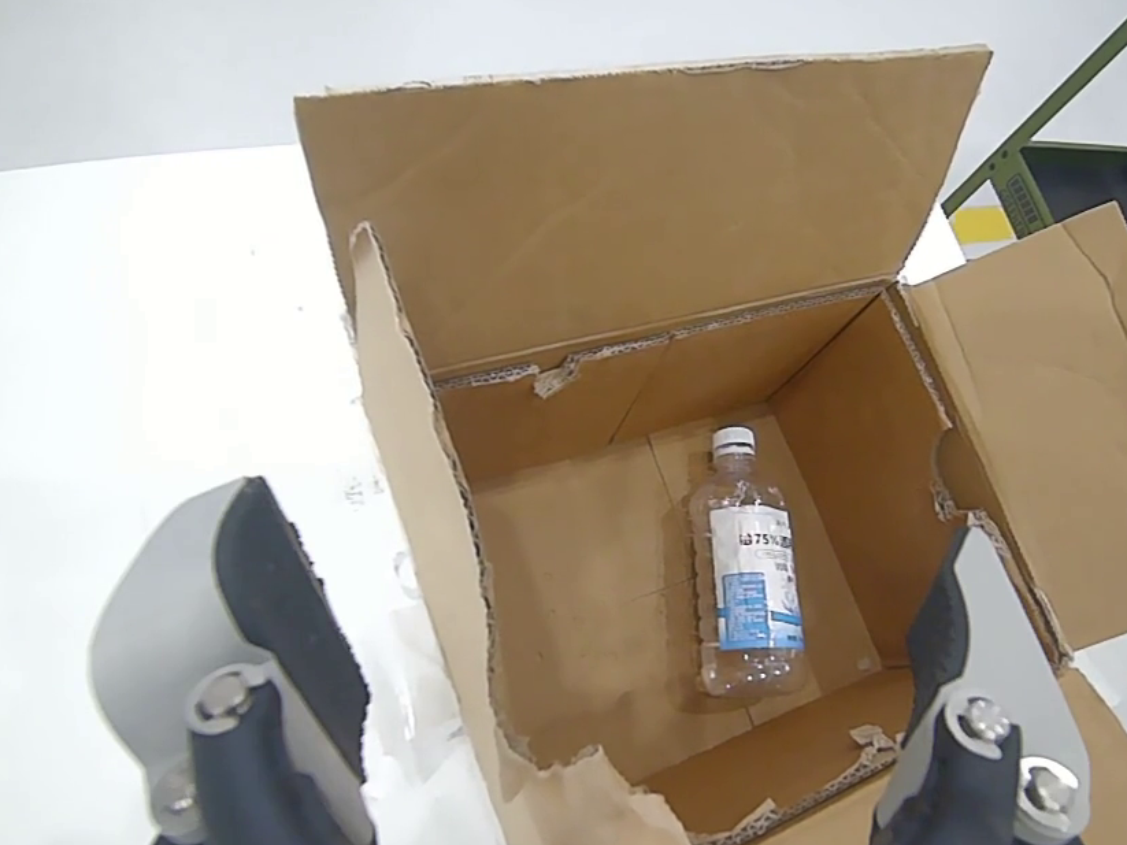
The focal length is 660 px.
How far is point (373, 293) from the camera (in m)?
0.189
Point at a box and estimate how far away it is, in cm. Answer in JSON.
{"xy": [592, 271], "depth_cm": 28.6}
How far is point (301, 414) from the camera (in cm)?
43.2
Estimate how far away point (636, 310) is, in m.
0.316
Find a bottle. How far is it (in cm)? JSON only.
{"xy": [749, 608], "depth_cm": 38.8}
